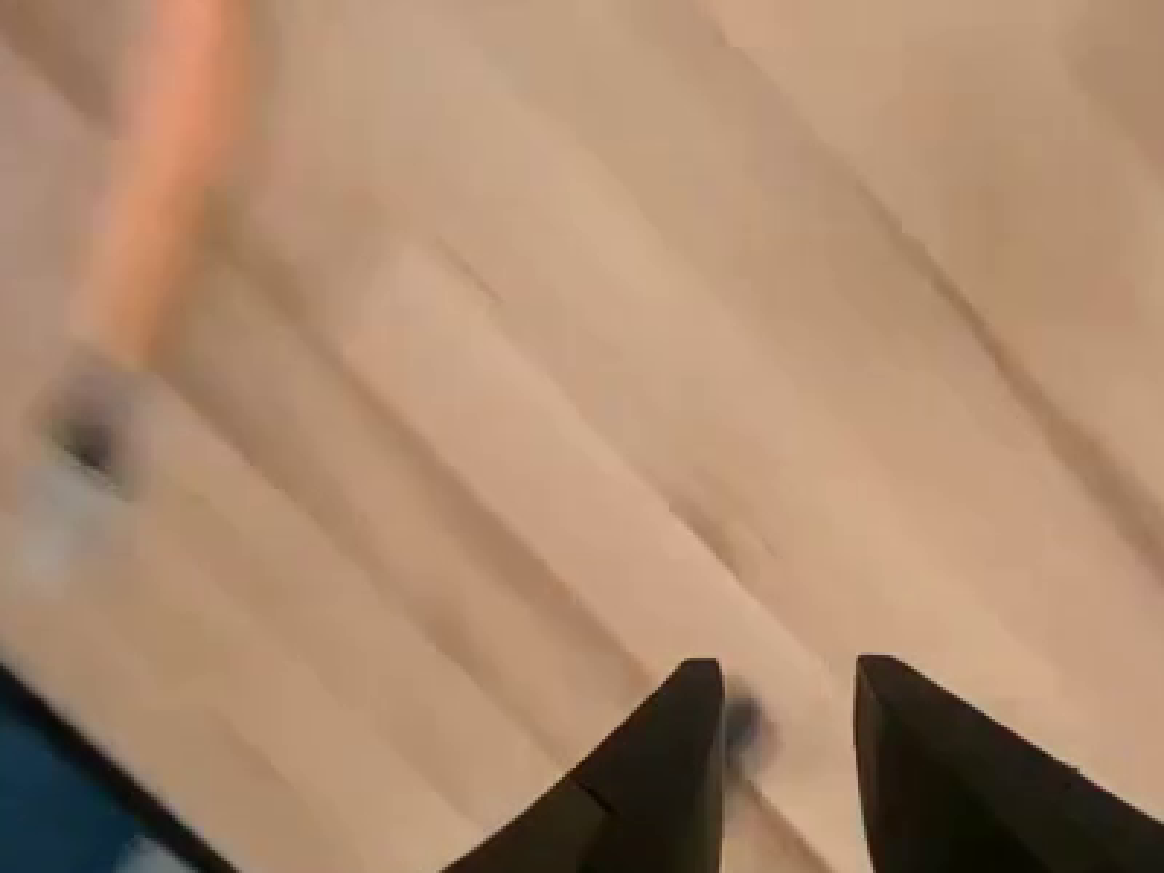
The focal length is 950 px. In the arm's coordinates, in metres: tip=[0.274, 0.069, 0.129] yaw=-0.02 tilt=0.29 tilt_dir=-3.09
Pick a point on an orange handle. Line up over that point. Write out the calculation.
Orange handle: pixel (187, 77)
Going straight down, the gripper lands at: (912, 401)
Offset right in the picture ≈ -0.194 m
Offset up in the picture ≈ 0.077 m
Picture right, in the arm's axes = (cos(yaw), sin(yaw)) = (cos(-0.02), sin(-0.02)) = (1.000, -0.020)
Picture up, in the arm's axes = (-sin(yaw), cos(yaw)) = (0.020, 1.000)
Move = offset right * picture right + offset up * picture up = -0.194 * (1.000, -0.020) + 0.077 * (0.020, 1.000) = (-0.192, 0.081) m
New position = tip + move = (0.274, 0.069) + (-0.192, 0.081) = (0.082, 0.150) m
Length of the move = sqrt((-0.192)^2 + 0.081^2) = 0.208 m
Lined up to begin with (within 0.02 m)? 0.208 >= 0.02, so no
